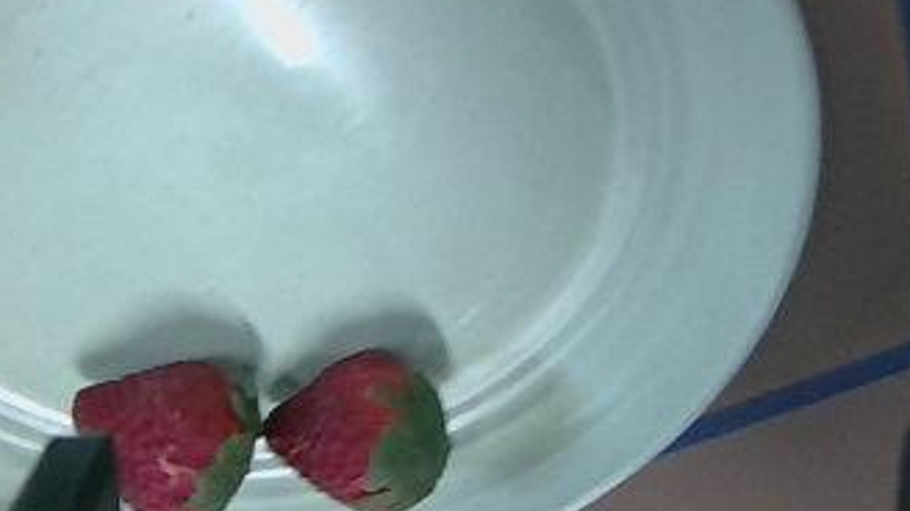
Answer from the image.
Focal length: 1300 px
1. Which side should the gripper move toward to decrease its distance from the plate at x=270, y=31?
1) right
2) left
2
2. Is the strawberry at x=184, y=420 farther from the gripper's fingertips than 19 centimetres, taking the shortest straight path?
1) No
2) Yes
1
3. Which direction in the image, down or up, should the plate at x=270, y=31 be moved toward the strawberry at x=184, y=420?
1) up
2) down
2
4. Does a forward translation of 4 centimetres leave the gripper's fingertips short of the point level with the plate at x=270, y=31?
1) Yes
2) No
1
